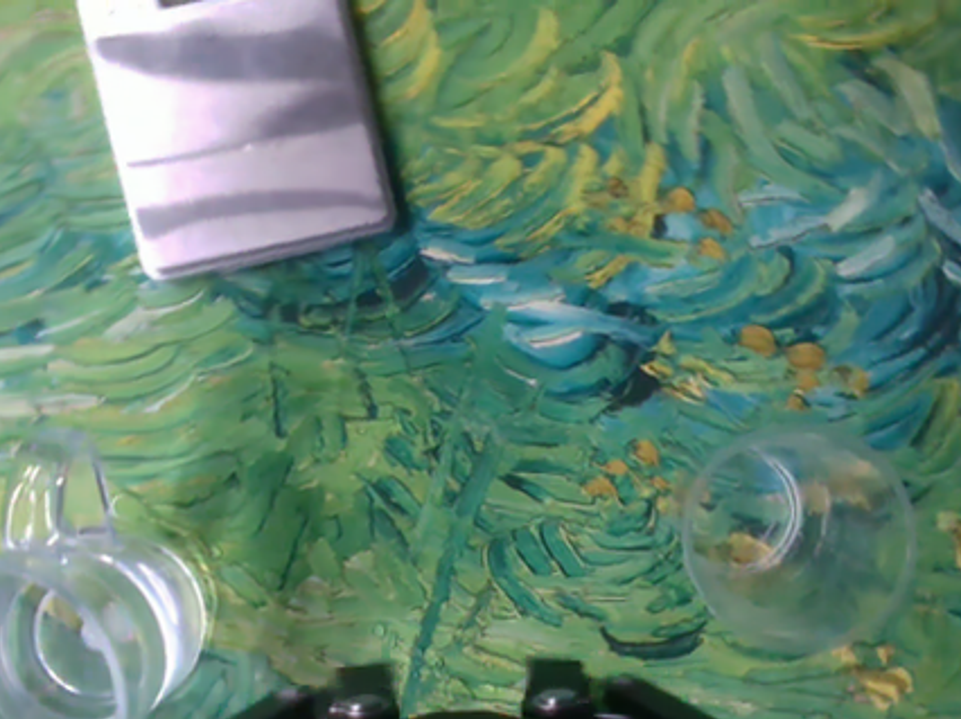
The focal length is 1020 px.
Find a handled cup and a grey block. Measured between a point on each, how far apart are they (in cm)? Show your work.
Handled cup: at (170, 614), depth ~ 41.1 cm
Grey block: at (237, 125), depth ~ 41.4 cm
Gap in the image plane ~ 19.9 cm
Depth gap = 41.4 - 41.1 = 0.3 cm
Distance = sqrt(gap in the image plane**2 + depth gap**2) = sqrt(19.9**2 + 0.3**2) = 19.9 cm
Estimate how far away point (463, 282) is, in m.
0.43
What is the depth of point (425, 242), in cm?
42.9
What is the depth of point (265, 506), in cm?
42.6
